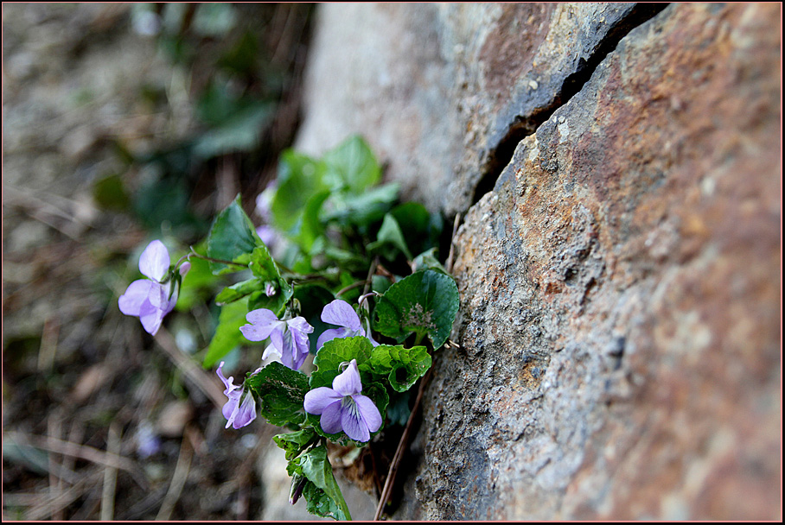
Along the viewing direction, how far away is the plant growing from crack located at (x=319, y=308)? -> Roughly 17.3 centimetres.
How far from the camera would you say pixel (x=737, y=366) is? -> Roughly 9.7 centimetres.
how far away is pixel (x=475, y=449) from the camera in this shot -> Roughly 14.2 centimetres.
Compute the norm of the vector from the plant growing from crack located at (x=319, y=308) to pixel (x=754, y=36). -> Roughly 11.7 centimetres.
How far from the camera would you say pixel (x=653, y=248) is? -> Roughly 11.4 centimetres.
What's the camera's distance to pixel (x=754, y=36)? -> Roughly 10.6 centimetres.
